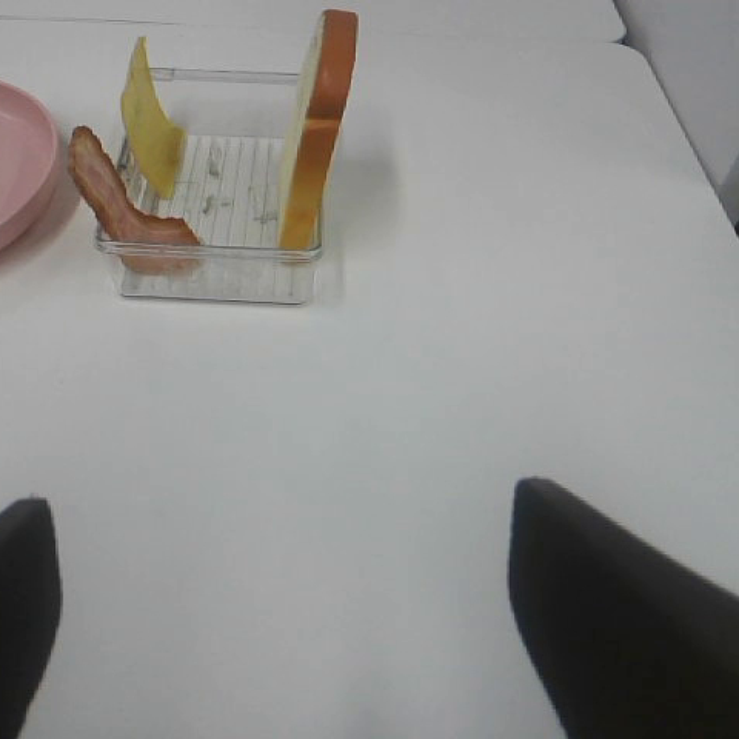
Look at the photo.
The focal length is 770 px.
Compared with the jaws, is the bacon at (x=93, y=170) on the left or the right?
left

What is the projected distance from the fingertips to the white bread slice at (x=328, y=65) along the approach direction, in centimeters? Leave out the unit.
33.1

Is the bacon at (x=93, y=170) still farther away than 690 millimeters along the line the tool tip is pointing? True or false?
false

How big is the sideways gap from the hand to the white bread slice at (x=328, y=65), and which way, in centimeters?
3.7 right

